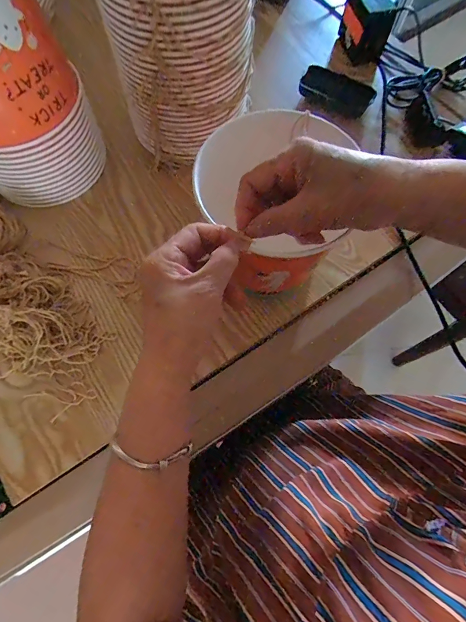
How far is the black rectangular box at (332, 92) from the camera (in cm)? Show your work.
Endpoints: (300, 78), (369, 106)
Real size ≈ 11.1 cm
Apparent size = √((369 − 300)² + (106 − 78)²) = 74 px
Focal length ≈ 350 px
Depth = focal length × real size ÷ apparent size = 350 × 11.1 ÷ 74 = 52.5 cm
